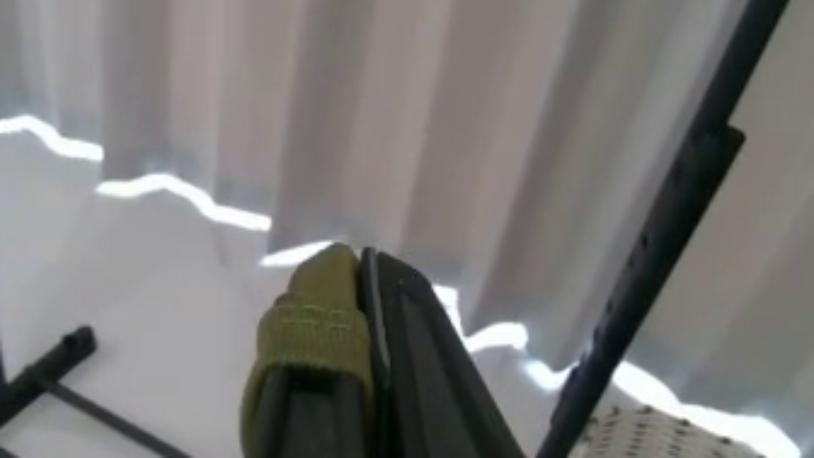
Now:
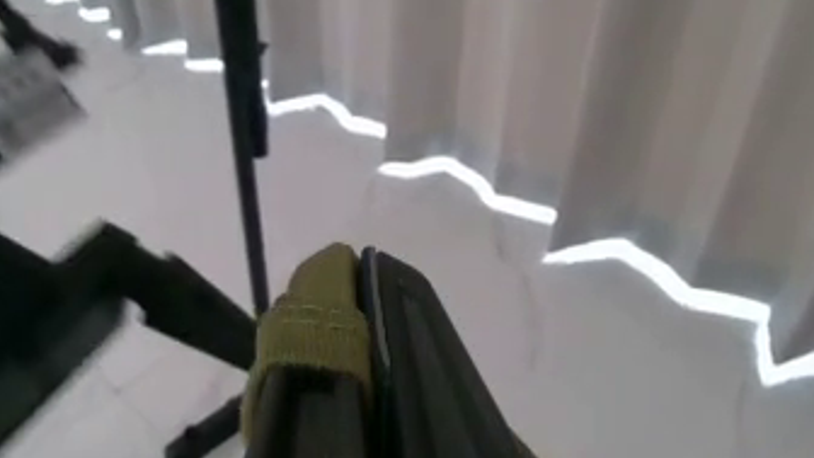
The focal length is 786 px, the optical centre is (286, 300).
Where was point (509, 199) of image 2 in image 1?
[229, 210]
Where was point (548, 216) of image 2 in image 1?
[264, 224]
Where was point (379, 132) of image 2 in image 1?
[93, 153]
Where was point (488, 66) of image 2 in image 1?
[197, 83]
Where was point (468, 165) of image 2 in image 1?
[187, 181]
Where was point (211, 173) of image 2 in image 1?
out of view
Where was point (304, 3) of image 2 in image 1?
[6, 21]
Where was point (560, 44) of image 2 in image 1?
[262, 62]
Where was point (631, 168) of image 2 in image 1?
[332, 174]
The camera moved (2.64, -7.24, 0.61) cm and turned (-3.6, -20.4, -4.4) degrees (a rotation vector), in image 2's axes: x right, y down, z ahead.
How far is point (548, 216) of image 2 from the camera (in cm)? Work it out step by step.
In image 1: (264, 224)
Lens distortion: small
Without the rotation = (264, 224) rotated by (3.6, 20.4, 4.4) degrees = (563, 177)
Disparity in y = 177 − 216 = -39 px
Pixels from centre = 177 − 300 = -123 px
Depth = (focal length × move down − pixels from centre × move ahead) ÷ disparity = (786 × (-7.24) − (-123) × 0.61) ÷ (-39) = (-5690.64 − (-75.03)) ÷ (-39) = -5615.61 ÷ (-39) = 144.0 cm
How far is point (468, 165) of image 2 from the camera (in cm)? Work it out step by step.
In image 1: (187, 181)
Lens distortion: small
Without the rotation = (187, 181) rotated by (3.6, 20.4, 4.4) degrees = (483, 130)
Disparity in y = 130 − 165 = -35 px
Pixels from centre = 130 − 300 = -170 px
Depth = (focal length × move down − pixels from centre × move ahead) ÷ disparity = (786 × (-7.24) − (-170) × 0.61) ÷ (-35) = (-5690.64 − (-103.7)) ÷ (-35) = -5586.94 ÷ (-35) = 159.6 cm
